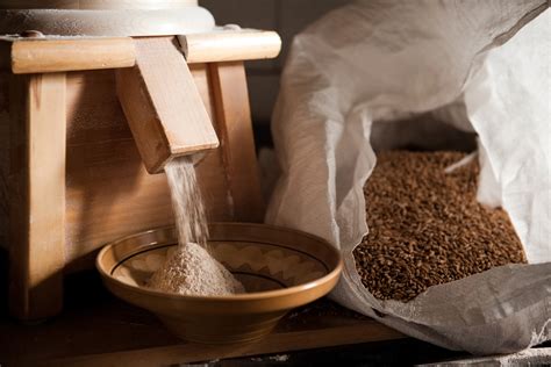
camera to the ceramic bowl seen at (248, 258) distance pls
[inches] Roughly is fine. around 46 inches
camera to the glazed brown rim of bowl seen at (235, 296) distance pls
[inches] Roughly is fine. around 39 inches
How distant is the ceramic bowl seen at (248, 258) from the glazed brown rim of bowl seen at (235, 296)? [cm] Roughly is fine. around 19 centimeters
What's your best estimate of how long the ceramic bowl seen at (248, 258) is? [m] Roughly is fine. around 0.24 meters
